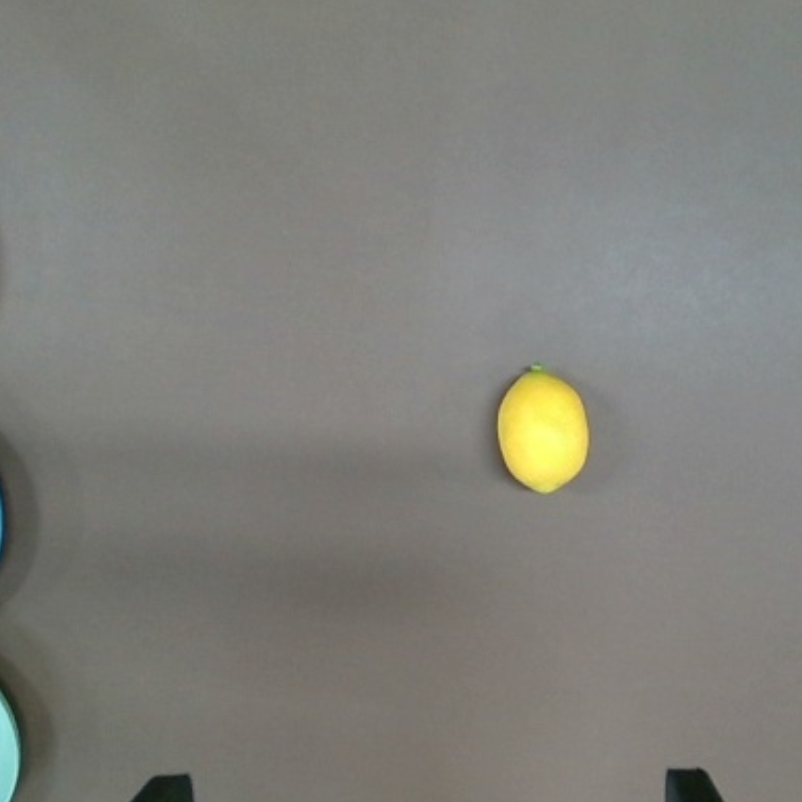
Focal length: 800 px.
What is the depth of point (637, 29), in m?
0.56
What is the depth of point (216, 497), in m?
0.64
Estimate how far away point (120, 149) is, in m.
0.59
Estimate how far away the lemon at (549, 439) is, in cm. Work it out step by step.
Actual span ~ 7.4 cm
Edge pixels: (506, 396), (579, 469)
Span in the image = sqrt((579 - 506)**2 + (469 - 396)**2) = 103 px
Distance = focal length * actual span / span in the image = 800 * 7.4 / 103 = 57.5 cm
